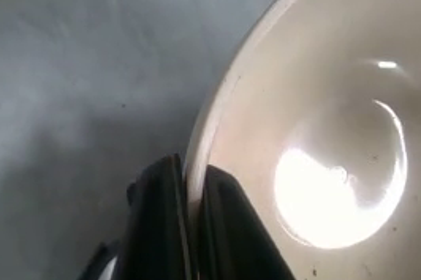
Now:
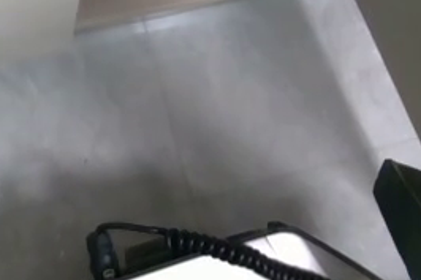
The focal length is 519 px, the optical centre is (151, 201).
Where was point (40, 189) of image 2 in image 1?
[77, 136]
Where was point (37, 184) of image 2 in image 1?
[74, 131]
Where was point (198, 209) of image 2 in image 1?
hidden
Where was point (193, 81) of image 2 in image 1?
[236, 14]
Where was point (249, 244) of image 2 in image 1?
hidden
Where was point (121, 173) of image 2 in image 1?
[160, 118]
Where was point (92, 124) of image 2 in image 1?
[129, 66]
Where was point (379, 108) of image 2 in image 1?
out of view
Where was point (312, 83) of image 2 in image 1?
hidden
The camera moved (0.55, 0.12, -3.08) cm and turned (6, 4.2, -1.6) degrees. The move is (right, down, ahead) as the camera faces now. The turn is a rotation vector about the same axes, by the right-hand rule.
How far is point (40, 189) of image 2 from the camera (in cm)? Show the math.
Same point in image 1: (77, 136)
Lens distortion: small
Without the rotation = (77, 136) rotated by (-6, -4.2, 1.6) degrees = (40, 188)
Shift in y = 188 − 189 = -1 px, too small to triangulate
Estimated depth ≈ 68.1 cm
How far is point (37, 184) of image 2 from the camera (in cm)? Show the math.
Same point in image 1: (74, 131)
Lens distortion: small
Without the rotation = (74, 131) rotated by (-6, -4.2, 1.6) degrees = (37, 183)
Shift in y = 183 − 184 = -1 px, too small to triangulate
Estimated depth ≈ 68.1 cm
